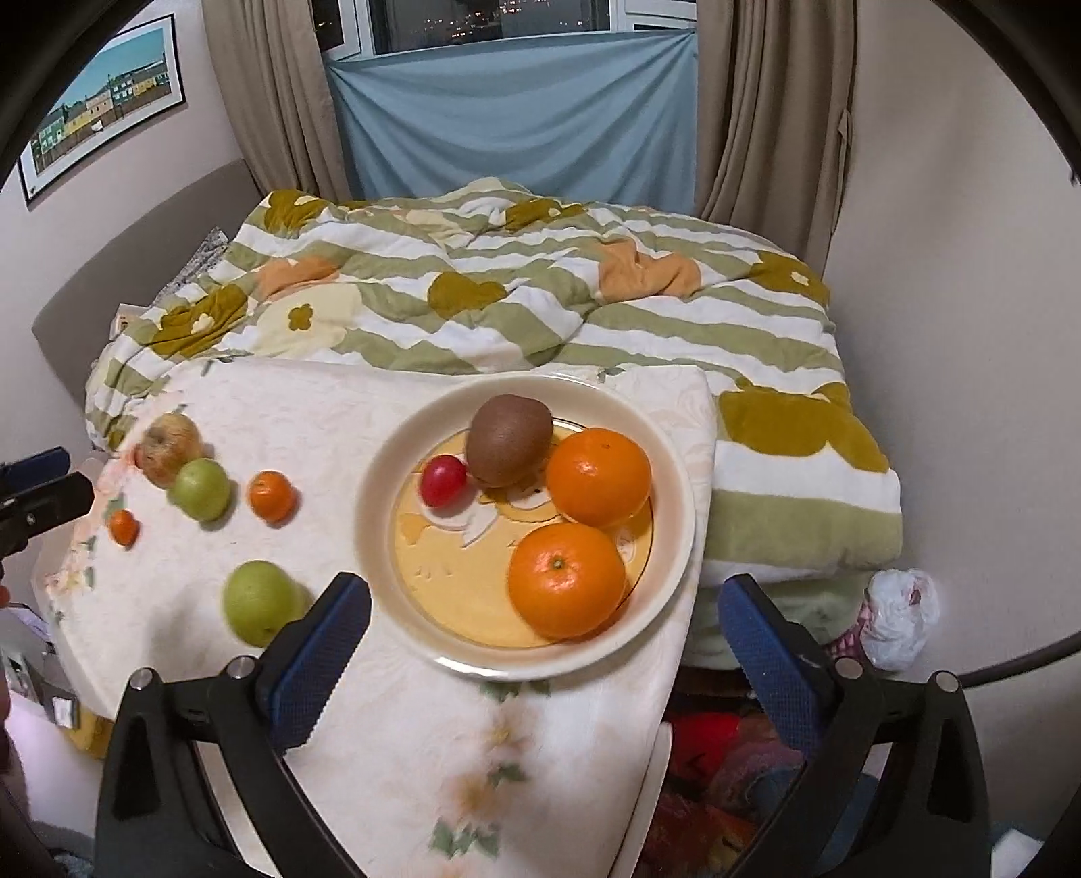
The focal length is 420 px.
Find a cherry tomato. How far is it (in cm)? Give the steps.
Location: (444, 477)
Edges: (422, 500), (461, 461)
Apparent size = √((461 − 422)² + (500 − 461)²) = 55 px
Actual size ≈ 3.4 cm
Depth = focal length × actual size / apparent size = 420 × 3.4 / 55 = 26.0 cm
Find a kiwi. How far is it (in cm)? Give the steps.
Location: (508, 440)
Edges: (497, 487), (519, 396)
Apparent size = √((519 − 497)² + (487 − 396)²) = 94 px
Actual size ≈ 5.7 cm
Depth = focal length × actual size / apparent size = 420 × 5.7 / 94 = 25.5 cm
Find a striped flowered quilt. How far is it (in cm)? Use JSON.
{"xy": [812, 510], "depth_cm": 36.2}
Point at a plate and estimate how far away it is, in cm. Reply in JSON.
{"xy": [662, 541], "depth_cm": 22.4}
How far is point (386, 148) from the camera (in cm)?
117.4
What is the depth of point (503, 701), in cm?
19.3
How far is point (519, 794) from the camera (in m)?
0.160
